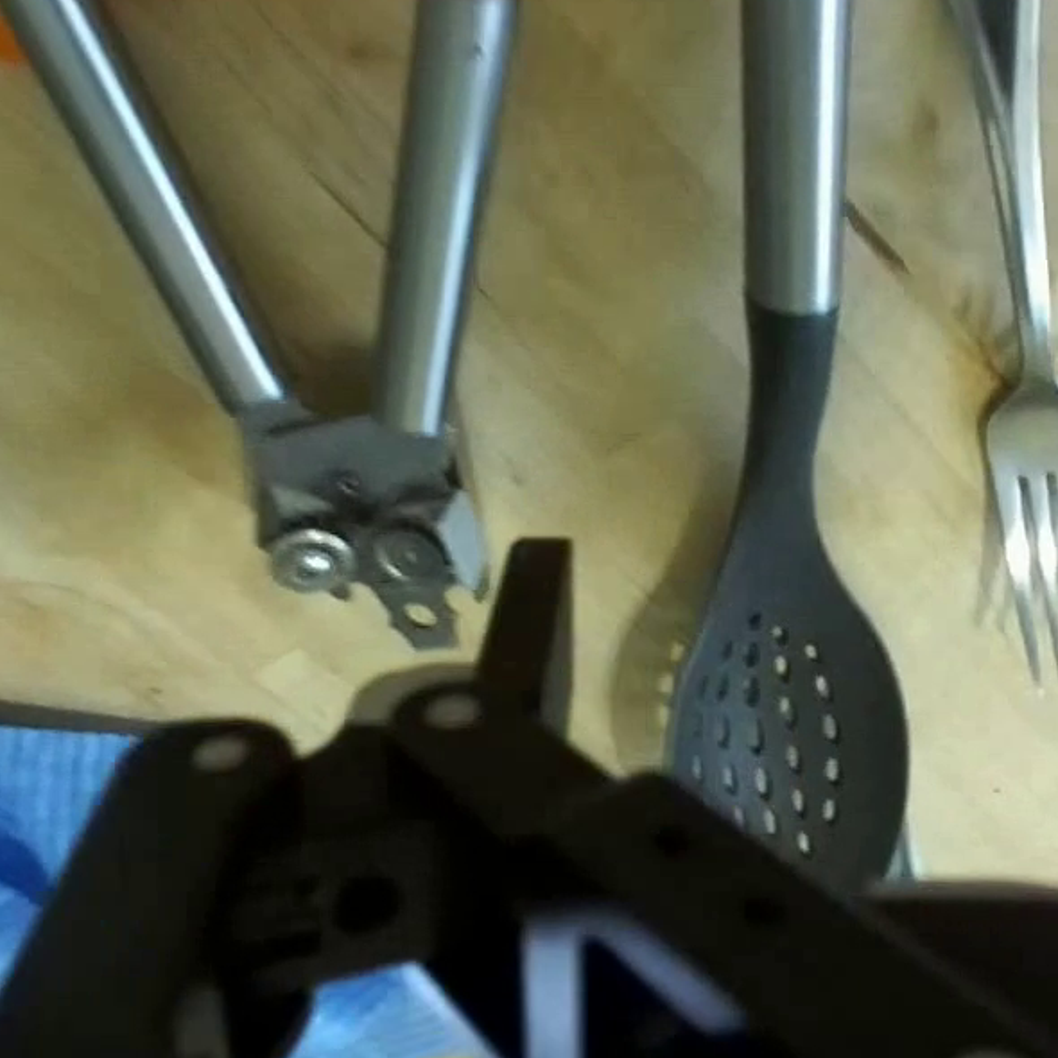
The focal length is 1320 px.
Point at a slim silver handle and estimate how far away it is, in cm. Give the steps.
Pixel: (467, 4)
Opposite edges: (396, 190), (484, 202)
Size in pixels = √((484 - 396)² + (202 - 190)²) = 89 px
True size ≈ 1.7 cm
Distance = focal length × true size / size in pixels = 1320 × 1.7 / 89 = 25.2 cm
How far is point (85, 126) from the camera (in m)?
0.27
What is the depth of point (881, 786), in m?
0.36
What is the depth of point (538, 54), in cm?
27.3
